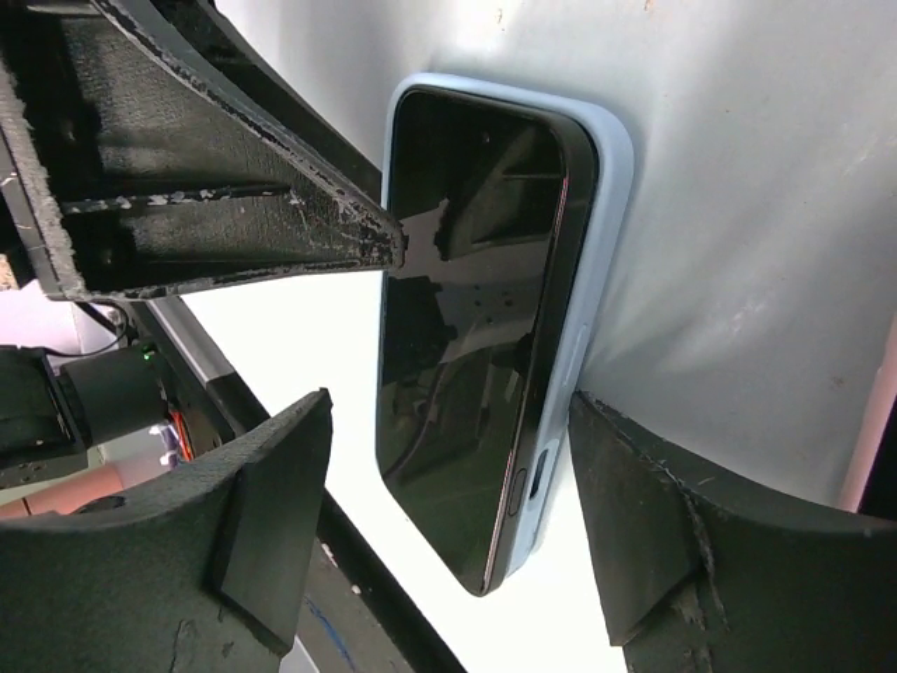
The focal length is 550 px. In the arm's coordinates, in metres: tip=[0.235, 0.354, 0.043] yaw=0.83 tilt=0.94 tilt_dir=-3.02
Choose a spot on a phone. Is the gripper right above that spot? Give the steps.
Phone: at (509, 181)
Going straight down, the gripper lands at: (477, 390)
Offset right in the image ≈ 0.011 m
Offset up in the image ≈ 0.058 m
Image right, in the arm's axes = (cos(yaw), sin(yaw)) = (cos(0.83), sin(0.83)) = (0.675, 0.738)
Image up, in the arm's axes = (-sin(yaw), cos(yaw)) = (-0.738, 0.675)
Move = offset right × image right + offset up × image up = 0.011 × (0.675, 0.738) + 0.058 × (-0.738, 0.675) = (-0.035, 0.047) m
New position = tip + move = (0.235, 0.354) + (-0.035, 0.047) = (0.200, 0.401) m
Distance to move = √((-0.035)² + 0.047²) = 0.059 m
Lined up (within 0.02 m)? 0.059 ≥ 0.02, so no
